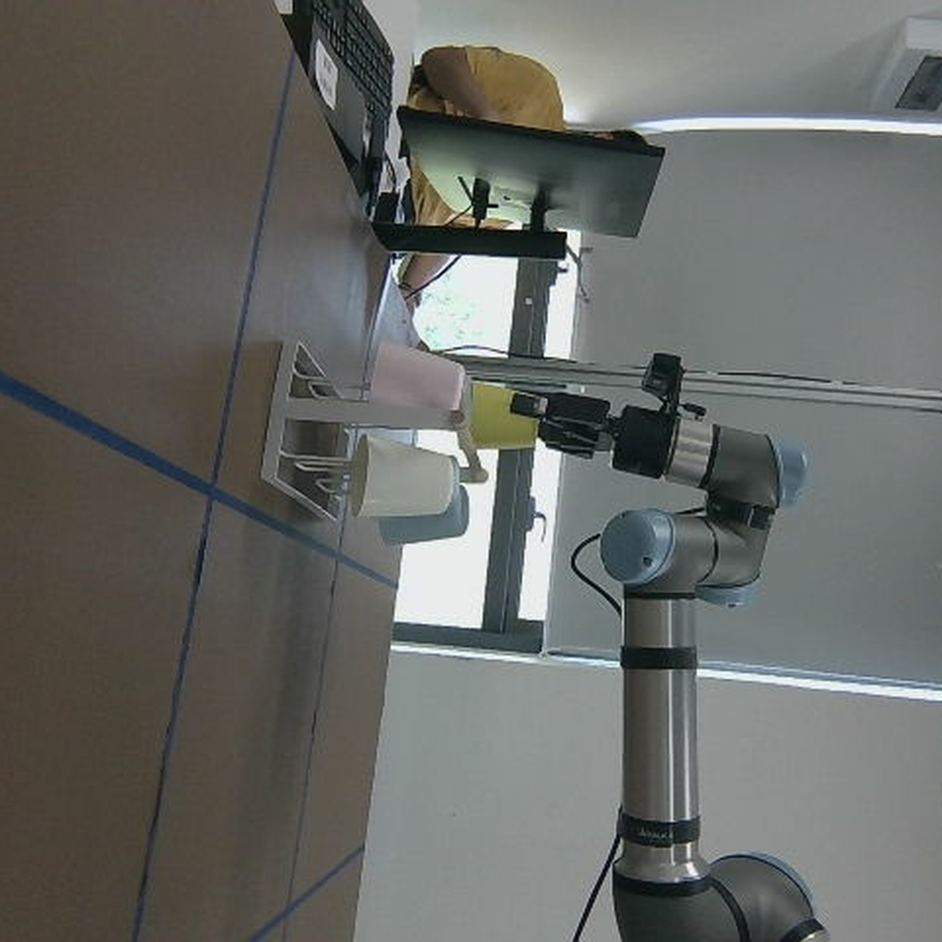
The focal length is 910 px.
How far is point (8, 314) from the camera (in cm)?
44.2
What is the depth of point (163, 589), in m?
0.638
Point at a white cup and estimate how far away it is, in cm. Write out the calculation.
Location: (401, 479)
Edges: (352, 473), (454, 492)
Apparent size = √((454 - 352)² + (492 - 473)²) = 104 px
Physical size ≈ 9.3 cm
Depth = focal length · physical size / apparent size = 910 · 9.3 / 104 = 81.4 cm
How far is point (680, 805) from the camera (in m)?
0.924
